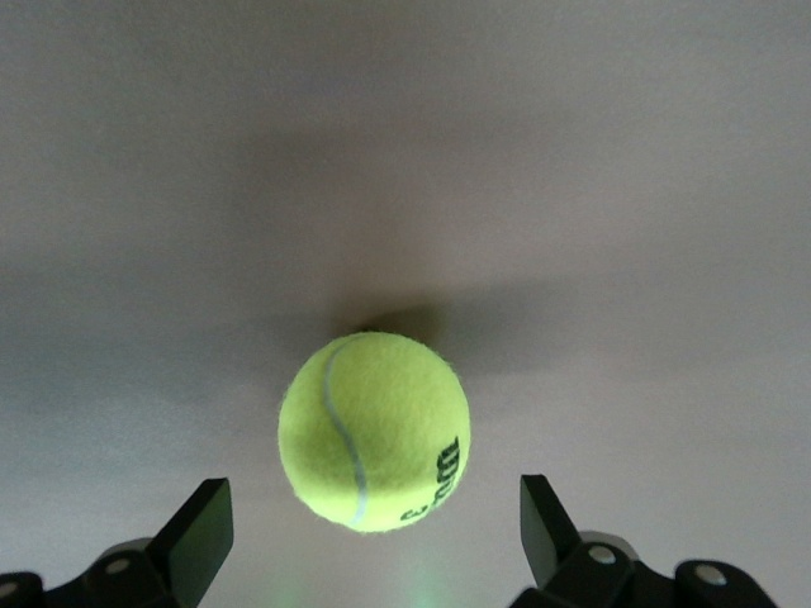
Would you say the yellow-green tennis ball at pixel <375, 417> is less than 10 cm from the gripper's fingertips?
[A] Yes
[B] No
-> [A] Yes
